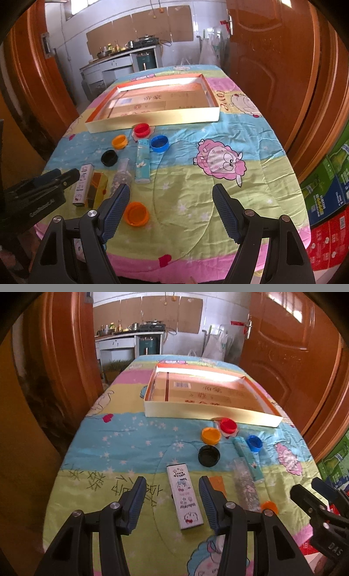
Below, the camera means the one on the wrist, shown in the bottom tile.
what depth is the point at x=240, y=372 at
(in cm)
Looks like 50.9 cm.

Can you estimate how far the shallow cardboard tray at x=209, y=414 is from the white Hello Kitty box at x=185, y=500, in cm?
approx 15.6 cm

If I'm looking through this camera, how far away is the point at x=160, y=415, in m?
Its depth is about 0.231 m.

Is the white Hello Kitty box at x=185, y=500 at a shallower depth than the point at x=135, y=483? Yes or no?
no

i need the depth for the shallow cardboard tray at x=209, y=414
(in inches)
Roughly 9.0 in.

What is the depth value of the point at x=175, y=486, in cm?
I'd say 14.6 cm.

